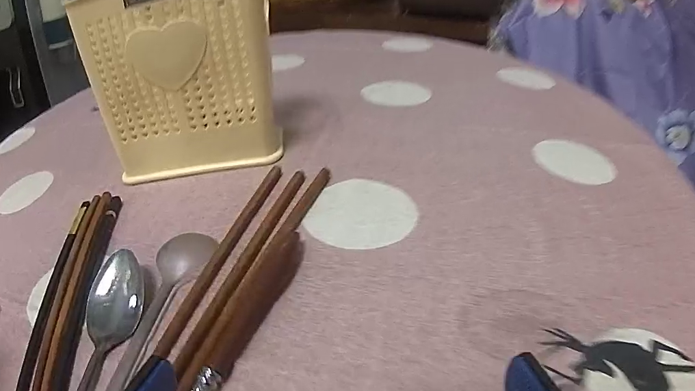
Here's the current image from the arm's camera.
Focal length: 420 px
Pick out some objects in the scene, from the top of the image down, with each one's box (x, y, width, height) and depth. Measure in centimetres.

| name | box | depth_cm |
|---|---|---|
| wooden chopstick | [145, 166, 136, 201] | 20.1 |
| wooden chopstick | [173, 171, 132, 204] | 18.4 |

